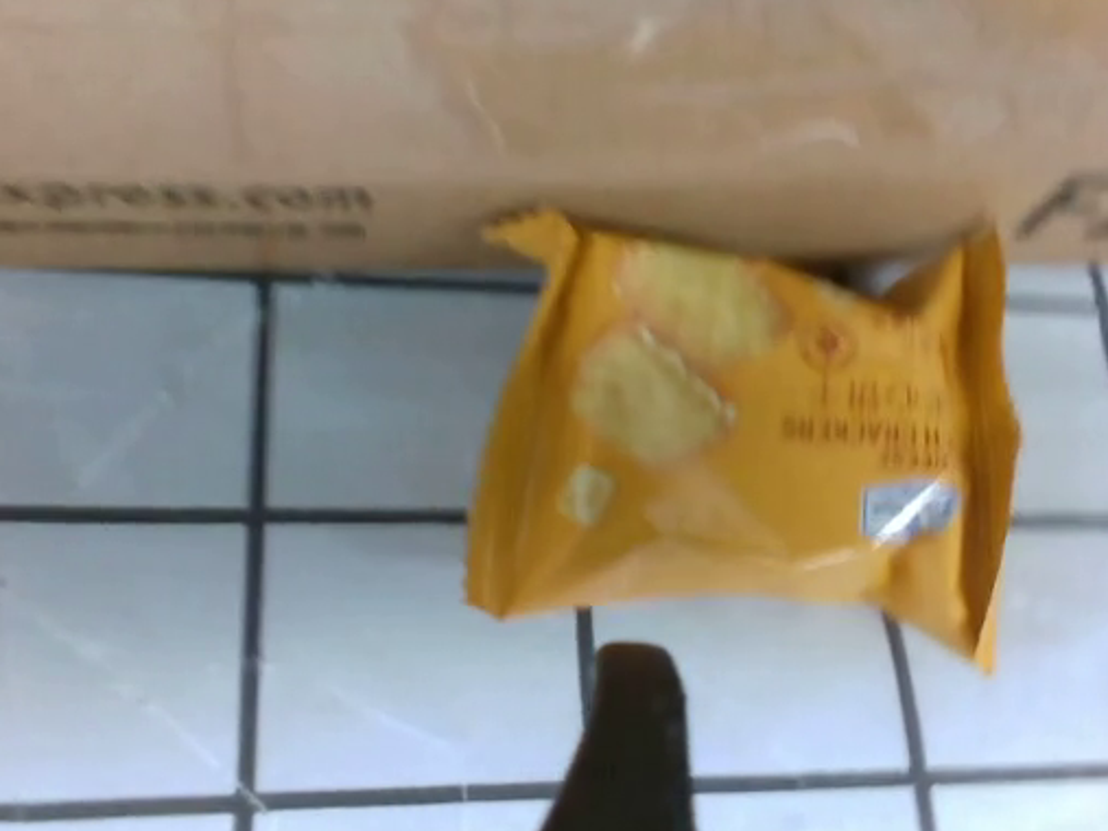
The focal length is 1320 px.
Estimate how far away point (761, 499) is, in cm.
18.7
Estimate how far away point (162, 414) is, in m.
0.202
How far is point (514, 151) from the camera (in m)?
0.176
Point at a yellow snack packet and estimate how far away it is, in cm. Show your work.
Location: (759, 429)
Opposite edges: (493, 418), (1016, 453)
Size in pixels = sqrt((1016 - 493)**2 + (453 - 418)**2) = 524 px
Actual size ~ 7.8 cm
Depth = focal length * actual size / size in pixels = 1320 * 7.8 / 524 = 19.6 cm
